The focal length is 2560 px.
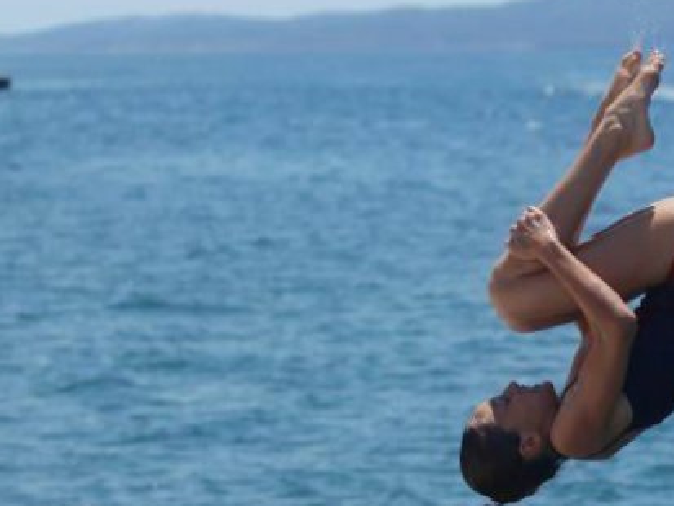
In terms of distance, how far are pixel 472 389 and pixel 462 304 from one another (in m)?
10.5

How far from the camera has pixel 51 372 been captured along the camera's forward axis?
34.5m

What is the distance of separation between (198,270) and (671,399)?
44.4 metres

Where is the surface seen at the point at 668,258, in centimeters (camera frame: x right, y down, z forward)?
(80, 1, 623)

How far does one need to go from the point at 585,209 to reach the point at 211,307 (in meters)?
37.2

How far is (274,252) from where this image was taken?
5402cm

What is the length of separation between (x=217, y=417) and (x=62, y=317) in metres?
12.5

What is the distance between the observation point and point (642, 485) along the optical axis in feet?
83.8

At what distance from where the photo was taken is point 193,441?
28.2 meters

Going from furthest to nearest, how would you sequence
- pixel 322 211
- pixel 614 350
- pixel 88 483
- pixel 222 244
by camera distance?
pixel 322 211
pixel 222 244
pixel 88 483
pixel 614 350

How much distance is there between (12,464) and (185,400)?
521 centimetres

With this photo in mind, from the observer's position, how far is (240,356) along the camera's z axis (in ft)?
119

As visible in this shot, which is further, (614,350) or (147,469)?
(147,469)

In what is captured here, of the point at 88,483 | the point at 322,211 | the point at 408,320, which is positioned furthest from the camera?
the point at 322,211

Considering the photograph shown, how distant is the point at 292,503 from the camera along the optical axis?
2421 centimetres

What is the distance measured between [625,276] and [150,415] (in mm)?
24158

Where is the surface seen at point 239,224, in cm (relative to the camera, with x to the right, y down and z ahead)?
(-240, -70, 6281)

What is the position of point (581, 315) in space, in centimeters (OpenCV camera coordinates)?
(61, 16, 635)

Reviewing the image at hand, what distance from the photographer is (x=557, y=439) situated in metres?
6.34

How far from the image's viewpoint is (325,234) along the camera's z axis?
194 feet

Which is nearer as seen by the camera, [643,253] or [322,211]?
[643,253]

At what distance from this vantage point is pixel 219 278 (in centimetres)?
4891

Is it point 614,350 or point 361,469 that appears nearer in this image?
point 614,350
